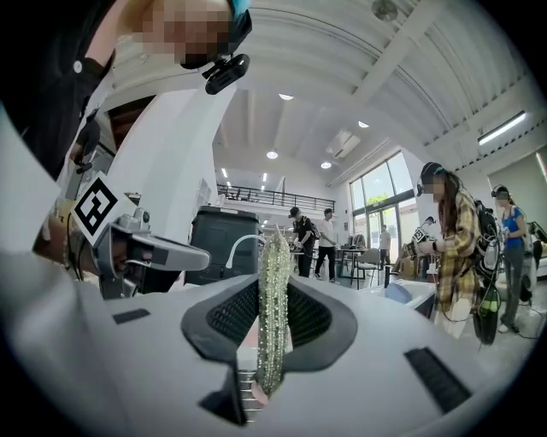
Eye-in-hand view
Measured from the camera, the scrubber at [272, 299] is 7.8 centimeters away.
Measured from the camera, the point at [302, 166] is 652.7 centimeters away.
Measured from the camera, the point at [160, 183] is 52.4 centimeters away.
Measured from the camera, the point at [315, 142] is 490.6 centimeters away.
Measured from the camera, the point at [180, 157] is 57.9 centimeters away.
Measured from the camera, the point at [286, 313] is 8.1 centimeters away.
